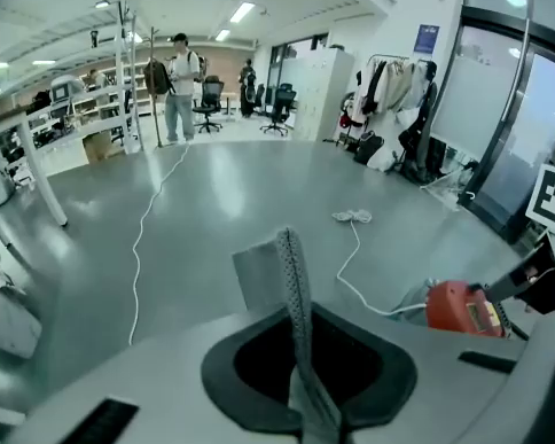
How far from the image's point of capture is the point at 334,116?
9.259ft

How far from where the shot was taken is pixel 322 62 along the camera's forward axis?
2.31 m

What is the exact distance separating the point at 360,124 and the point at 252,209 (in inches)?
93.28

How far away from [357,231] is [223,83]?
4.03m

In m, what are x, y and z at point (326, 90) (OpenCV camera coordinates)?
(0.778, -2.283, 2.472)

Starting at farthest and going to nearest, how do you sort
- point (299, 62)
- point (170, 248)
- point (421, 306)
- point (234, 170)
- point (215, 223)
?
point (299, 62), point (234, 170), point (215, 223), point (170, 248), point (421, 306)

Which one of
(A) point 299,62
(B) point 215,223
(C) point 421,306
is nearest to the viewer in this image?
(C) point 421,306

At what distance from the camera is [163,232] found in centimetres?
82.6

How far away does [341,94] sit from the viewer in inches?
100.75

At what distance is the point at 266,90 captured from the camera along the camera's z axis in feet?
17.93

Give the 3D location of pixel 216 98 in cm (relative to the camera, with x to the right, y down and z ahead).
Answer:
(-138.7, -263.8, 322.7)

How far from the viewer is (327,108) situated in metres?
2.68

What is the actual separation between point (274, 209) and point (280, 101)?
3246mm

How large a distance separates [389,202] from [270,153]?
1.33m

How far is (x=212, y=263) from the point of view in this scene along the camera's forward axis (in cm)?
73.3

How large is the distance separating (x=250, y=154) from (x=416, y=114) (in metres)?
2.03

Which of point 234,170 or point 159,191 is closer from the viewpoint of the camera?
point 159,191

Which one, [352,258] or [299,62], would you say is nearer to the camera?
[352,258]

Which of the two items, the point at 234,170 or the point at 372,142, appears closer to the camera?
the point at 234,170

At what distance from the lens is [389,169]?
78.11 inches

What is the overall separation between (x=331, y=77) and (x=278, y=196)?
266.4cm

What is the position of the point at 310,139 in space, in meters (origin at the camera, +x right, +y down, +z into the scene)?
(0.615, -1.634, 3.176)

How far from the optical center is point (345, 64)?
2.19 metres
